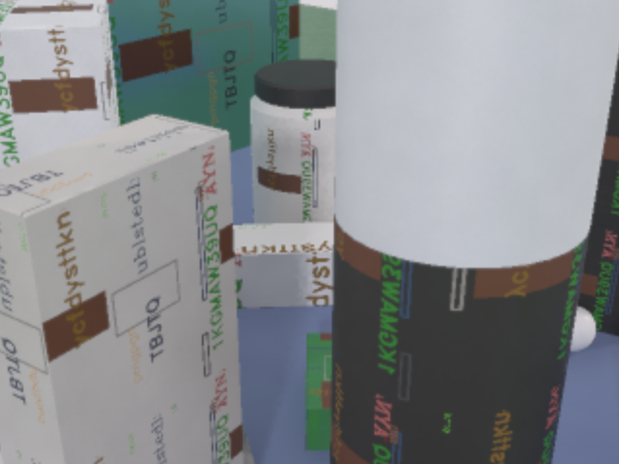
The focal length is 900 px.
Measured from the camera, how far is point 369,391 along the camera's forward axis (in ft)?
1.036

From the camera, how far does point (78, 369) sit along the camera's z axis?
0.286m

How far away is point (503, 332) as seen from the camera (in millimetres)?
292

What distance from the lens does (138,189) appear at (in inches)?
11.43

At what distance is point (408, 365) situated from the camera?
30.1 cm
